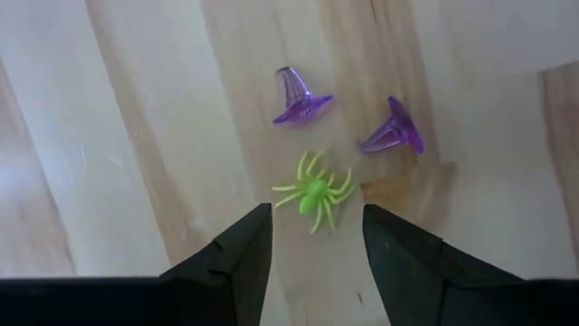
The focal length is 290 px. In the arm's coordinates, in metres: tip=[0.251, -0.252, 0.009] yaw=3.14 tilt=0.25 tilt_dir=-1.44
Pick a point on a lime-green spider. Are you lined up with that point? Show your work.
Lime-green spider: at (315, 192)
Going straight down, the gripper lands at: (317, 208)
Offset right in the picture ≈ -0.001 m
Offset up in the picture ≈ 0.007 m
Picture right, in the arm's axes = (cos(yaw), sin(yaw)) = (cos(3.14), sin(3.14)) = (-1.000, 0.002)
Picture up, in the arm's axes = (-sin(yaw), cos(yaw)) = (-0.002, -1.000)
Move = offset right * picture right + offset up * picture up = -0.001 * (-1.000, 0.002) + 0.007 * (-0.002, -1.000) = (0.001, -0.007) m
Goal = tip + move = (0.251, -0.252) + (0.001, -0.007) = (0.252, -0.259) m
Length of the move = sqrt(0.001^2 + (-0.007)^2) = 0.007 m
Lined up (within 0.02 m)? 0.007 < 0.02, so yes
